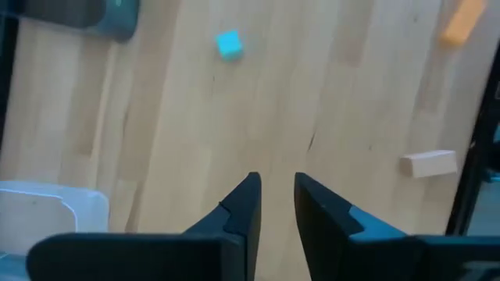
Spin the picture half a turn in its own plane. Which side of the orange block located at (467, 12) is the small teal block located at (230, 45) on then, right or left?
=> Right
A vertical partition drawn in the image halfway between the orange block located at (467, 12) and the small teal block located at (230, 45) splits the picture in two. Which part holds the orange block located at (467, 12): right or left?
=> Right
